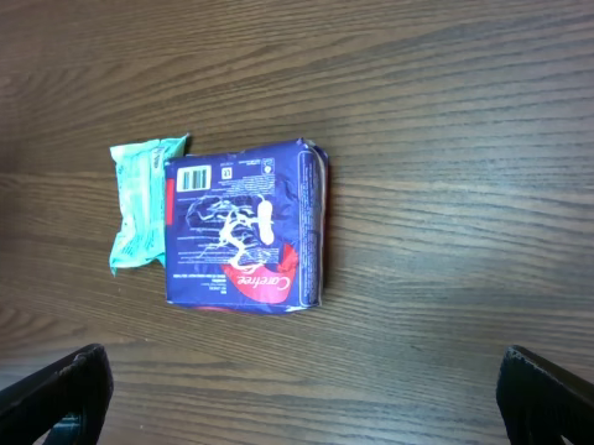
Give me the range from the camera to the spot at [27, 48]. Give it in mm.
497 millimeters.
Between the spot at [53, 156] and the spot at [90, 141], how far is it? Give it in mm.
61 millimeters.
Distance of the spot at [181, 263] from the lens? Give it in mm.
314 millimeters.
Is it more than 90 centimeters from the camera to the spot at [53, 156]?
No.
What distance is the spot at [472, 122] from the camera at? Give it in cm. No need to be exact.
29 centimeters.
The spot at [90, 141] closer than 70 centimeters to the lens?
Yes.
